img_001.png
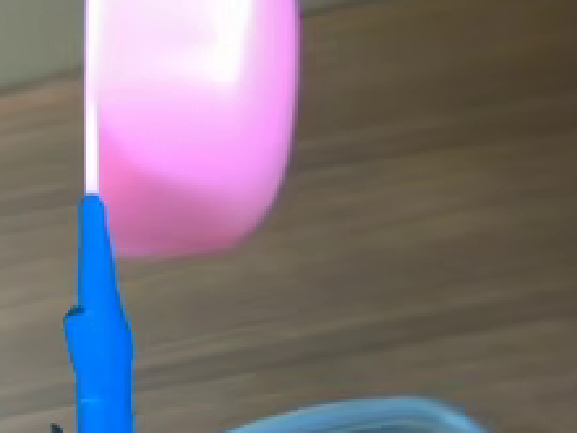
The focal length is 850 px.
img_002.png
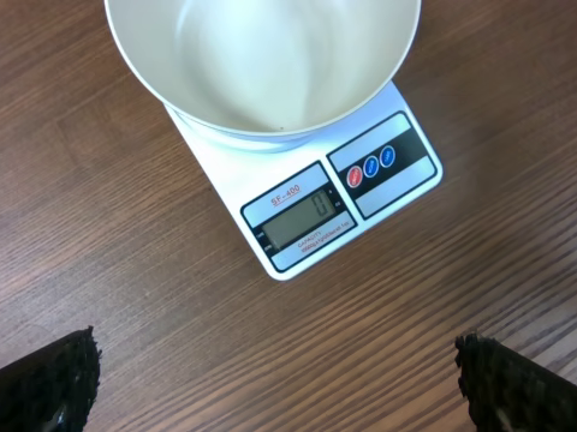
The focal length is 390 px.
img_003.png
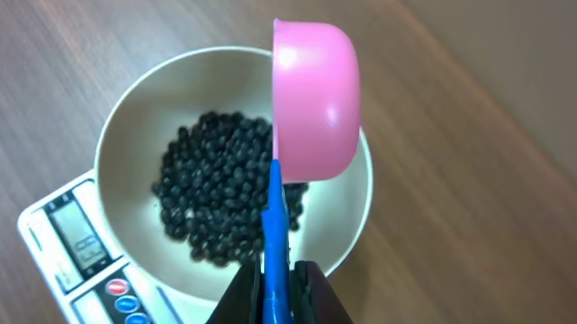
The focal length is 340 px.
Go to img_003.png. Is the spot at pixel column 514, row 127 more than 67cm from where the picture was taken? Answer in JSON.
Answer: {"result": false}
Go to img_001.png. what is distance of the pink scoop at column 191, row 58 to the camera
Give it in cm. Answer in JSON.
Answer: {"result_cm": 13.2}
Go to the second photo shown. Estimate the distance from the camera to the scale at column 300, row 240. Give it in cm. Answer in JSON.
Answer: {"result_cm": 28.0}
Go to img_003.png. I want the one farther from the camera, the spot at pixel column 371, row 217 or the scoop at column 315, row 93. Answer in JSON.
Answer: {"result": "spot at pixel column 371, row 217"}
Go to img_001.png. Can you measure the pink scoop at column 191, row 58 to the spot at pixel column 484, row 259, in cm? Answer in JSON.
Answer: {"result_cm": 40.8}
